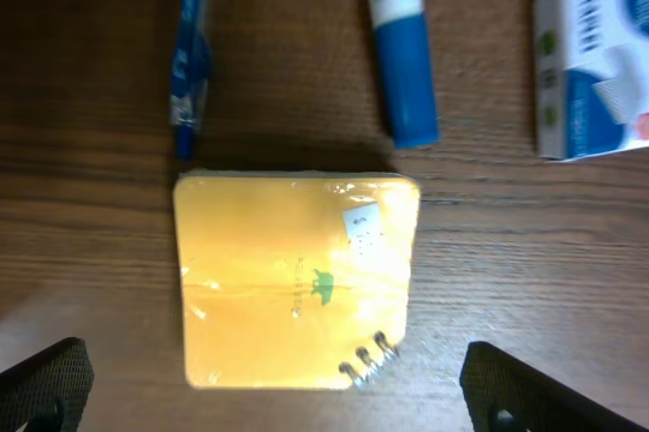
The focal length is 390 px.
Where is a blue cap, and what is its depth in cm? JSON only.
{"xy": [403, 34], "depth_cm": 11.6}
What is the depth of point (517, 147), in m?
0.14
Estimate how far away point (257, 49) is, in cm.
13.1
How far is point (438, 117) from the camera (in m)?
0.14
